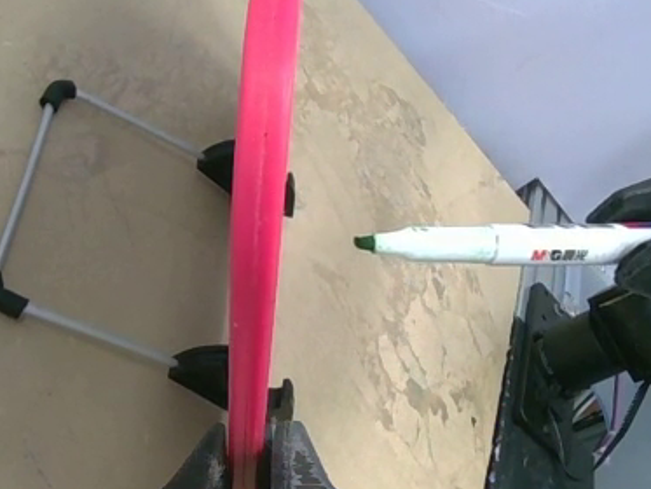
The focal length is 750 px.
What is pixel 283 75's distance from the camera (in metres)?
0.089

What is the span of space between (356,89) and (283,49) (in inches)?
24.96

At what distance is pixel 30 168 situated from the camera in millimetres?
387

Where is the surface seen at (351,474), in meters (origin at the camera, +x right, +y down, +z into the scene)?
(0.016, 0.140, 0.449)

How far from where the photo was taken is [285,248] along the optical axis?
0.515 metres

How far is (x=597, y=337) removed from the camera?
647mm

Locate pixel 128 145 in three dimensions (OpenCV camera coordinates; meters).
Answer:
(-0.118, -0.058, 0.451)

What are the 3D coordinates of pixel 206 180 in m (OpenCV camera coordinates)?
(-0.077, -0.040, 0.488)

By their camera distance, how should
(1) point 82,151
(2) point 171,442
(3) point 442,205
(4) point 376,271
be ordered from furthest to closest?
(3) point 442,205, (4) point 376,271, (1) point 82,151, (2) point 171,442

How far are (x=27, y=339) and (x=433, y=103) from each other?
1.940 feet

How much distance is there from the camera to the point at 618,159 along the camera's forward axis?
2.885 ft

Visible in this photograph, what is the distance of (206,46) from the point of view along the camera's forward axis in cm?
56.6

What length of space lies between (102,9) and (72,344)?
9.78 inches

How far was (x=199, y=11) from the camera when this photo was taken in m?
0.582

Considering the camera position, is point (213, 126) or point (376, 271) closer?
point (213, 126)

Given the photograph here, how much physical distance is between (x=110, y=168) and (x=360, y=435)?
22.5 cm

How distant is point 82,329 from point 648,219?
26.5 centimetres

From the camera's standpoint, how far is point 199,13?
1.908ft

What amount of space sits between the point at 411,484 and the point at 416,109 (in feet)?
1.401

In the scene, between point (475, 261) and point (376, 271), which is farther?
point (376, 271)

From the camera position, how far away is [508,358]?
0.669 metres

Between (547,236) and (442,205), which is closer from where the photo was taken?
(547,236)

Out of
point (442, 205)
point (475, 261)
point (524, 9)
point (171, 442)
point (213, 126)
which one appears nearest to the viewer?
point (475, 261)
